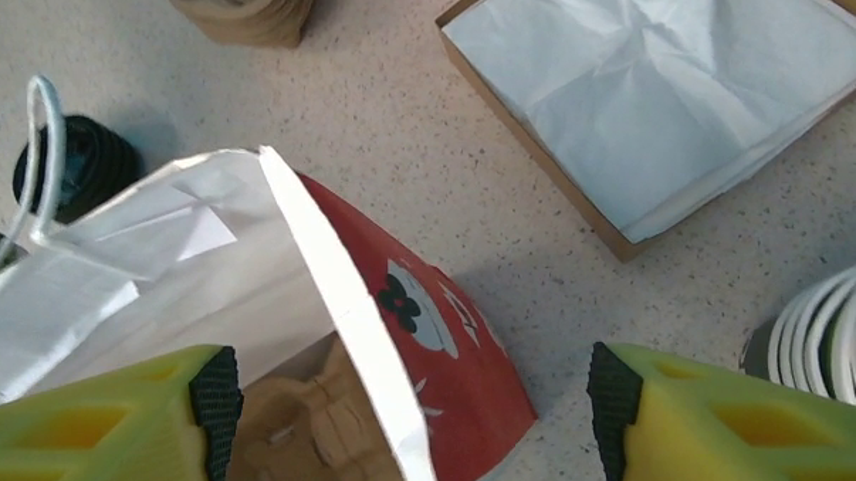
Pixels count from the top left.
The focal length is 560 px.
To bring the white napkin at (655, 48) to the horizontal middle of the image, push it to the left.
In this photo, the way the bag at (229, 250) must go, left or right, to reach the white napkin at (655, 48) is right.
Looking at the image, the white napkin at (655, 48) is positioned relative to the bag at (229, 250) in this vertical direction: up.
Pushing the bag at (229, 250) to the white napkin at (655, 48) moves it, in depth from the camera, farther
